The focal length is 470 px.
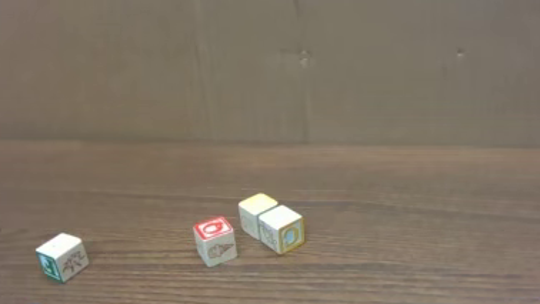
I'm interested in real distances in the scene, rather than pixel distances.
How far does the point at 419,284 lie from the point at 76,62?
607 millimetres

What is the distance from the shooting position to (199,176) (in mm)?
600

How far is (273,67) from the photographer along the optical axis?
0.632 m

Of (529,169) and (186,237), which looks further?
(529,169)

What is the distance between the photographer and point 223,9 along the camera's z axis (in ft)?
2.032

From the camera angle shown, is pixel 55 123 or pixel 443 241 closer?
pixel 443 241

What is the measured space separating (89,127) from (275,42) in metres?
0.359

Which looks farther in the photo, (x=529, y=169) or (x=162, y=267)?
(x=529, y=169)

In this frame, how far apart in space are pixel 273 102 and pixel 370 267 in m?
0.317

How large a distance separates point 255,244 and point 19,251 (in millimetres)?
250

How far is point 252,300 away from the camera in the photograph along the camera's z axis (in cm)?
37.5

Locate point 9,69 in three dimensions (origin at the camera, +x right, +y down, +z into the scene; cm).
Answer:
(-43.8, -13.9, 78.0)

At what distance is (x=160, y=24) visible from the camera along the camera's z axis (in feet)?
2.155

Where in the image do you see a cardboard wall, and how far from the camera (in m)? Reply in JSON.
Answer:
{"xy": [290, 24], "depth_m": 0.601}

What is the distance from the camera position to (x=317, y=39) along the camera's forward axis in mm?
599

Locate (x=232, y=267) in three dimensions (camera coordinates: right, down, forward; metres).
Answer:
(-0.034, 0.105, 0.418)

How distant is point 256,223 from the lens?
443 mm

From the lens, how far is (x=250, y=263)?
420mm
